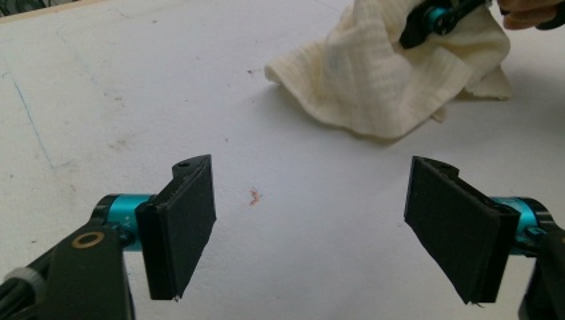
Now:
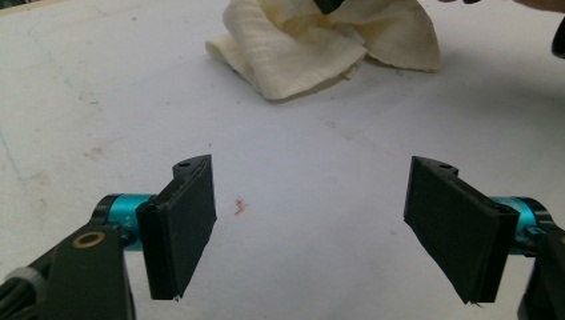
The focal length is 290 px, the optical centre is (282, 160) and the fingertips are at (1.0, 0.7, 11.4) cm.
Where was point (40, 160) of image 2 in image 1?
[69, 150]
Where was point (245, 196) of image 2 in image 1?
[260, 188]
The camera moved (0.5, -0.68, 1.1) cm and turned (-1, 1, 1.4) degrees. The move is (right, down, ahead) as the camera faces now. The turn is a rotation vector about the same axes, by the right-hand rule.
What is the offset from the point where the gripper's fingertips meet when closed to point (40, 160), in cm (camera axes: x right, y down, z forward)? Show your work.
Match in image 1: (69, 150)
Lens distortion: small
Without the rotation = (69, 150) rotated by (1, -1, -1.4) degrees = (61, 150)
Disparity in x = 61 - 40 = 21 px
Pixels from centre = 61 - 282 = -221 px
Depth = (focal length · move right - pixels from centre · move ahead) / disparity = (290 · 0.5 - (-221) · 1.1) / 21 = (145 - (-243.1)) / 21 = 388.1 / 21 = 18.5 cm
Right of the camera ≈ -15.6 cm
Down from the camera ≈ 0.0 cm
From the fingertips = (right, down, depth) - fingertips = (-15.6, 0.0, 18.5) - (1.0, 0.7, 11.4) = (-16.6, -0.7, 7.1) cm
Between the fingers? no
